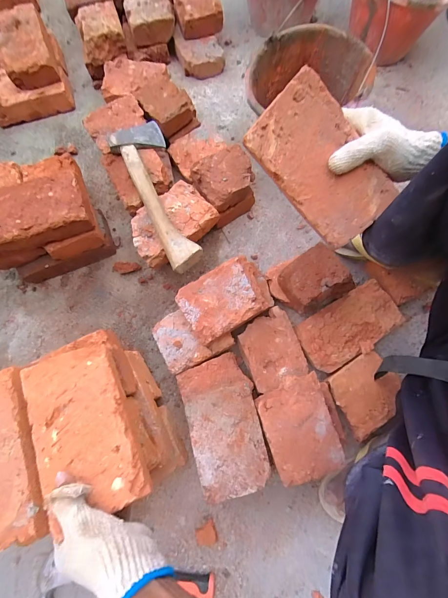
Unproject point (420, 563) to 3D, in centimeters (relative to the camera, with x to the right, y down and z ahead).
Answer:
(13.2, 17.7, 19.9)

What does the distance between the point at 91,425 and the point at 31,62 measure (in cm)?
75.6

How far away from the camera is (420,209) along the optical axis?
31.8cm

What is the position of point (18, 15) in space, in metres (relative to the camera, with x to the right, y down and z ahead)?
(-0.450, -0.620, 0.650)

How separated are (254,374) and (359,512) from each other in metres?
0.283

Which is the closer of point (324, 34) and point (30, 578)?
point (30, 578)

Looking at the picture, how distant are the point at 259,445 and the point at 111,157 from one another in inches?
22.99

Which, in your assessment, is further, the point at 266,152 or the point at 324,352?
the point at 324,352

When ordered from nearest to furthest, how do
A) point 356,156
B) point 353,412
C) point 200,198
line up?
point 356,156 < point 353,412 < point 200,198

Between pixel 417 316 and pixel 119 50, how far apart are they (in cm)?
87.6

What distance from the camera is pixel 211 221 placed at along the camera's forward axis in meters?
0.565

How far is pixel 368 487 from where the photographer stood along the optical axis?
266mm

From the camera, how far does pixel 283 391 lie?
0.469m

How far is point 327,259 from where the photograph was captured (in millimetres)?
525

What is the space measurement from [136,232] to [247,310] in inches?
9.82

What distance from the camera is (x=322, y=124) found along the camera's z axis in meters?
0.339

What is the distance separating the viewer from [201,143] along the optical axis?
0.647 metres

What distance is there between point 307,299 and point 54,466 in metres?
0.417

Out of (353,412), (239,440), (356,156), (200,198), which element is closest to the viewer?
(356,156)

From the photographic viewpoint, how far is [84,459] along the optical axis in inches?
12.81

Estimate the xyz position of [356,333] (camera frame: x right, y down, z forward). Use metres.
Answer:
(0.241, 0.063, 0.540)

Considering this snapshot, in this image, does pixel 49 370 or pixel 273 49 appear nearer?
pixel 49 370

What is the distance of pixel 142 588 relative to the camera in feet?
0.823
